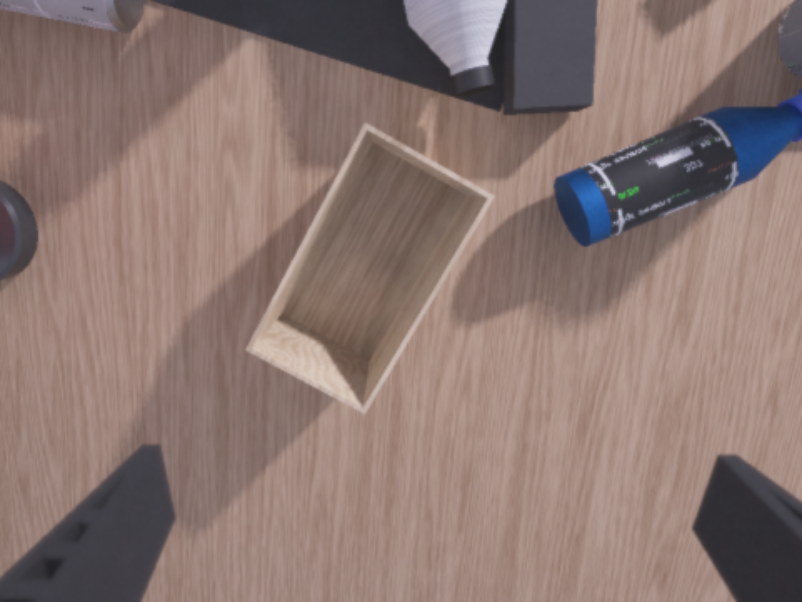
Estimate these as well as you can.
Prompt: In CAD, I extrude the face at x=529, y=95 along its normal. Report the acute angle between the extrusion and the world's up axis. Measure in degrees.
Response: 0

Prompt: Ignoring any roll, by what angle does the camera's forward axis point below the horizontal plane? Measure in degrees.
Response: 77

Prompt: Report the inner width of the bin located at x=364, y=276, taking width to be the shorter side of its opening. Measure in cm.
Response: 8.5

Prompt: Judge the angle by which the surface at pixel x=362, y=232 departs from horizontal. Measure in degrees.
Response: 0

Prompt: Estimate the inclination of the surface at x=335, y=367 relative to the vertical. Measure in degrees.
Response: 0

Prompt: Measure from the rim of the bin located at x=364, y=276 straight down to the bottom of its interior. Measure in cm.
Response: 9.3

